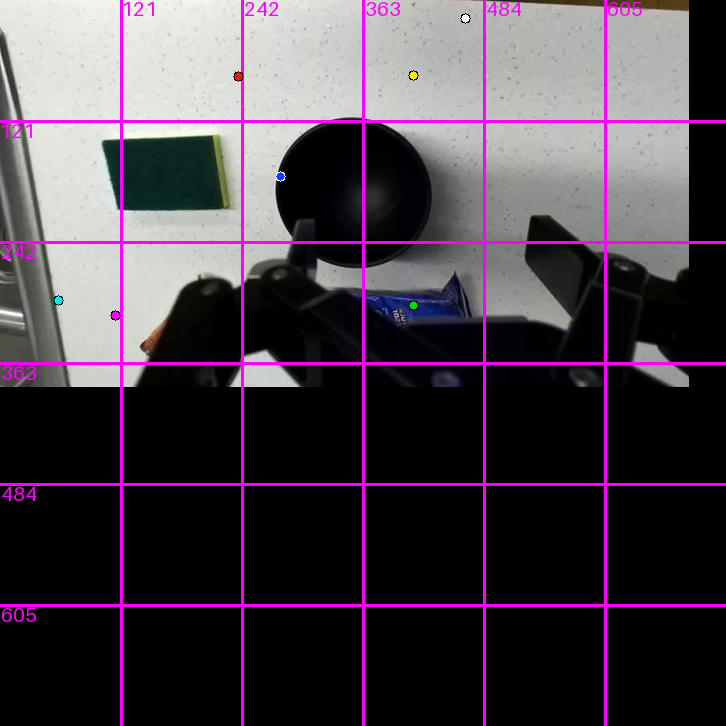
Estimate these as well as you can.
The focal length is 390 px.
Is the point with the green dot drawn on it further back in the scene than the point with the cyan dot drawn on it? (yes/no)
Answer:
no
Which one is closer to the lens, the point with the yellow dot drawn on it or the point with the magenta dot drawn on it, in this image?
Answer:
the point with the yellow dot drawn on it
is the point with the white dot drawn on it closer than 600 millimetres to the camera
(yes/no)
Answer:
yes
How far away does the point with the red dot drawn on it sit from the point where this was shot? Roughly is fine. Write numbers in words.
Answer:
three hundred fifty-three millimetres
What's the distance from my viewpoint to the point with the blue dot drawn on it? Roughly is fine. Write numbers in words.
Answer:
three hundred nine millimetres
